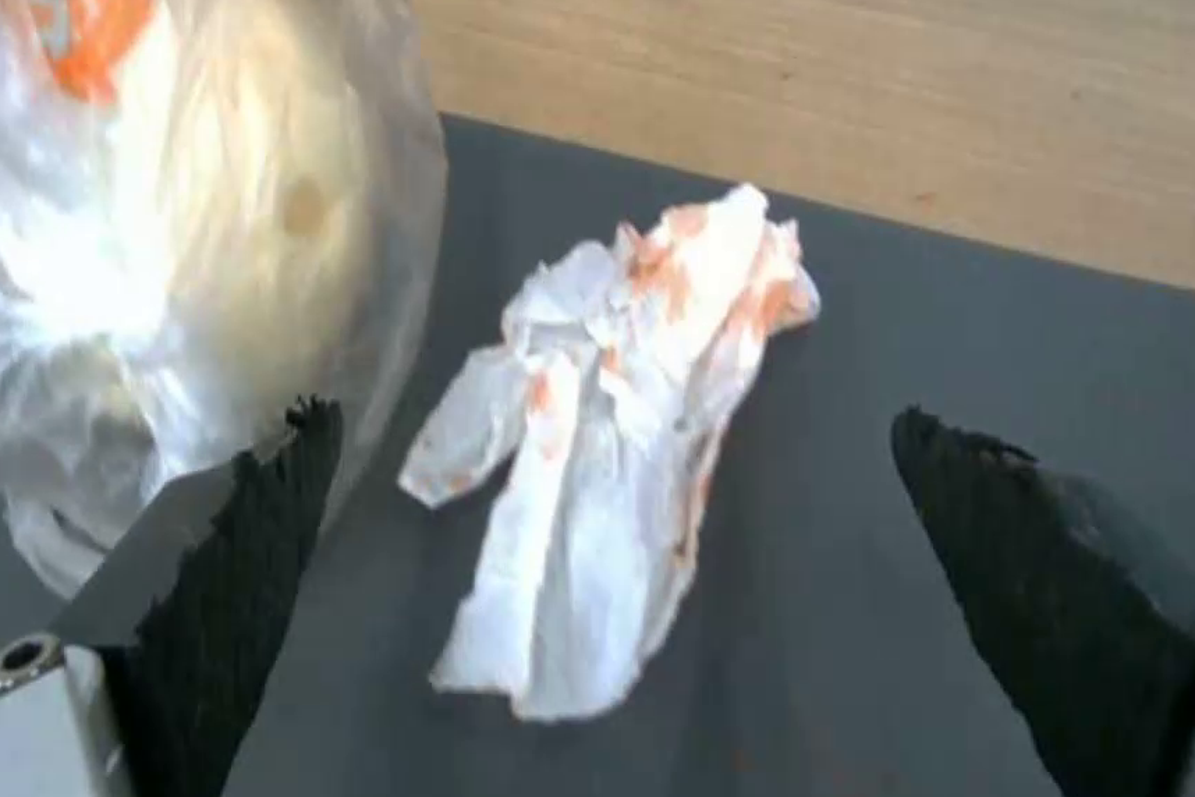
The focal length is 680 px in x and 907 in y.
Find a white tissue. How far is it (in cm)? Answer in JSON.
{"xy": [623, 368], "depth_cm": 16.4}
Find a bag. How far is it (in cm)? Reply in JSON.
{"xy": [173, 145], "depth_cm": 10.2}
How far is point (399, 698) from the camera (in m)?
0.141
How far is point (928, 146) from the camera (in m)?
0.265
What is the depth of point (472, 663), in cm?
13.7
